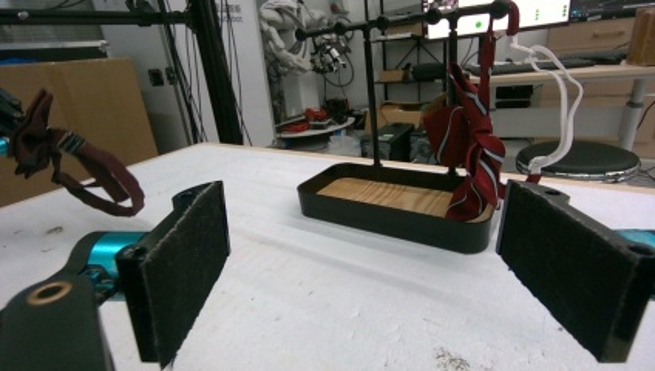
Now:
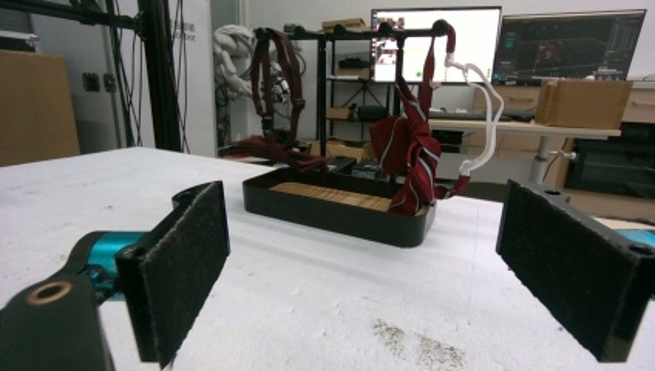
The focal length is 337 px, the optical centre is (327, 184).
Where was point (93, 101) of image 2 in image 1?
[160, 94]
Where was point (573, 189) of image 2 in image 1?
out of view
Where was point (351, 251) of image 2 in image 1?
[410, 260]
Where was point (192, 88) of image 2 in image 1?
[245, 70]
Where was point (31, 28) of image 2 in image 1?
[102, 35]
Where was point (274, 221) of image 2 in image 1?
[331, 226]
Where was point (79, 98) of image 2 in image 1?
[148, 93]
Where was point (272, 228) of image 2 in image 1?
[329, 234]
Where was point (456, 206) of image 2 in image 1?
hidden
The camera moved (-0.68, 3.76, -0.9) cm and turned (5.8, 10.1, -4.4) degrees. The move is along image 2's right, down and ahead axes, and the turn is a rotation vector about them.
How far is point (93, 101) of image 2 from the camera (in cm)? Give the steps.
Same point in image 1: (160, 94)
Lens distortion: small
Without the rotation = (160, 94) rotated by (-5.8, -10.1, 4.4) degrees = (91, 106)
Parallax in y = 106 - 101 = 5 px, too small to triangulate
Estimated depth ≈ 204.8 cm
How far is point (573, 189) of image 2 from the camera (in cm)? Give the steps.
Same point in image 1: out of view, so can't triangulate
Estimated depth ≈ 216.4 cm
